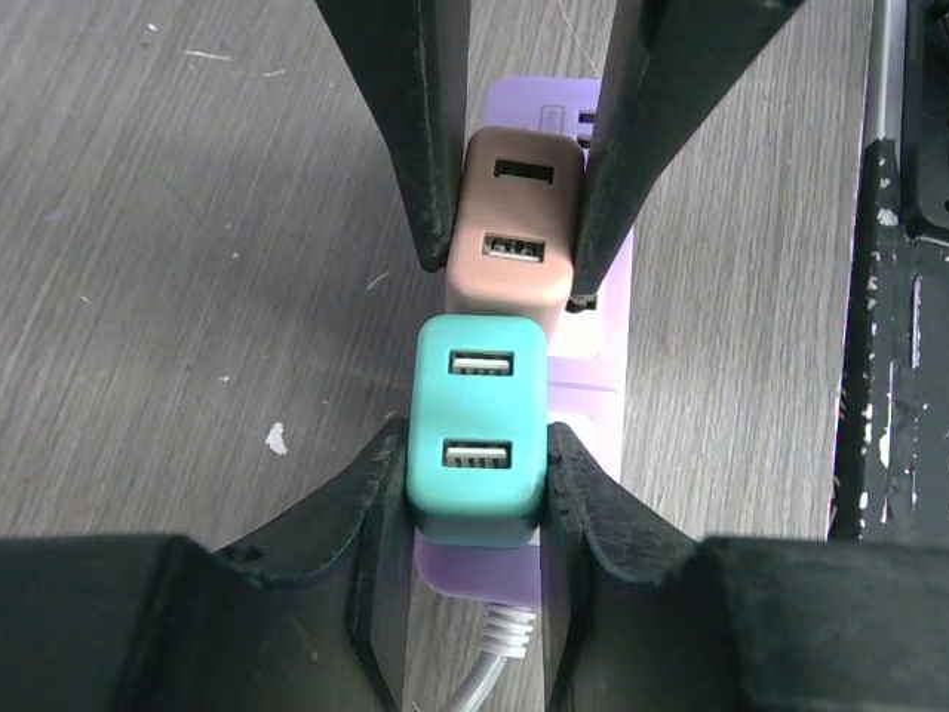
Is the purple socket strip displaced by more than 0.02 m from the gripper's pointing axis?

yes

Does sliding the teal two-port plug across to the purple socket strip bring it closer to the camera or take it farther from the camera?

farther

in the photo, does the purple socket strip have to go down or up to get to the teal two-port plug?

down

